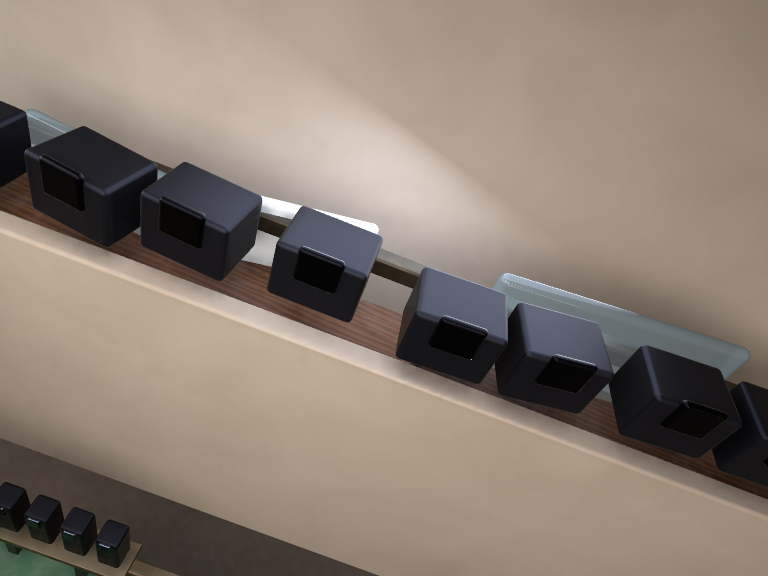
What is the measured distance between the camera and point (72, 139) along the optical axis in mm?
1161

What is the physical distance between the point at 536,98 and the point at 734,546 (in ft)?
3.789

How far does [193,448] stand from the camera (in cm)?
156.0

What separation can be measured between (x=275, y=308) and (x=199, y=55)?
0.690m

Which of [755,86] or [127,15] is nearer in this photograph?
[755,86]

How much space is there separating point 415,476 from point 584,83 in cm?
102.8

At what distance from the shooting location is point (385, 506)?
5.035 ft

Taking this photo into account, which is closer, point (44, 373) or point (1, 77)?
point (44, 373)

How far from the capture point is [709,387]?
3.920ft

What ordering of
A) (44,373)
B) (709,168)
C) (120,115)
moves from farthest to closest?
(120,115) > (44,373) > (709,168)

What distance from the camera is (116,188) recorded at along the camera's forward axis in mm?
1102

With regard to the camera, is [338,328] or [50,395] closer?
[338,328]

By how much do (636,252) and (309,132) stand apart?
94.3 centimetres

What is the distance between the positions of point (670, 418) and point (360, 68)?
1056 millimetres

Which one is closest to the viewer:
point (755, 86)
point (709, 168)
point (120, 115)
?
point (755, 86)

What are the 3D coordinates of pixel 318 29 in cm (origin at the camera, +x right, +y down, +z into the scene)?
(-15.6, -61.4, 132.1)

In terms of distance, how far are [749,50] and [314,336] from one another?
1.096 meters

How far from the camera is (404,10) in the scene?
4.115 feet

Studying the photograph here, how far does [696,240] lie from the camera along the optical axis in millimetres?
1452

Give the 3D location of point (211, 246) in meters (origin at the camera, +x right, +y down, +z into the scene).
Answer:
(-0.352, -0.085, 1.136)

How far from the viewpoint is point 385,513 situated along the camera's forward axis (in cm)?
155.8

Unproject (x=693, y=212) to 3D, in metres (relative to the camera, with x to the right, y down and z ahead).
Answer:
(0.783, -0.191, 1.406)

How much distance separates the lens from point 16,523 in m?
1.391
